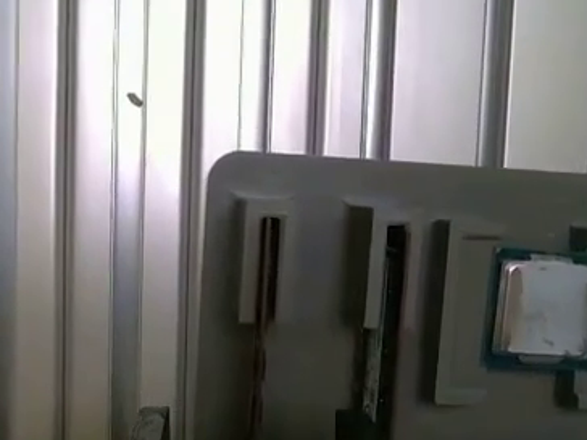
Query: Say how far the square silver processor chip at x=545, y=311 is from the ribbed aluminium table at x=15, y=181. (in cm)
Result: around 17.0 cm
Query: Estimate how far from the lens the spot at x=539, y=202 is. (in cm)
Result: around 21.7 cm
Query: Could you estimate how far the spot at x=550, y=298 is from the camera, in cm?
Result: around 20.6 cm
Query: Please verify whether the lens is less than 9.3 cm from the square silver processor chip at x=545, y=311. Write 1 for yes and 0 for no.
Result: 0
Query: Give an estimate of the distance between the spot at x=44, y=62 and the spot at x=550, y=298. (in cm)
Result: around 17.3 cm
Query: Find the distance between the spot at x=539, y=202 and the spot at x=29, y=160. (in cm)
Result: around 16.3 cm
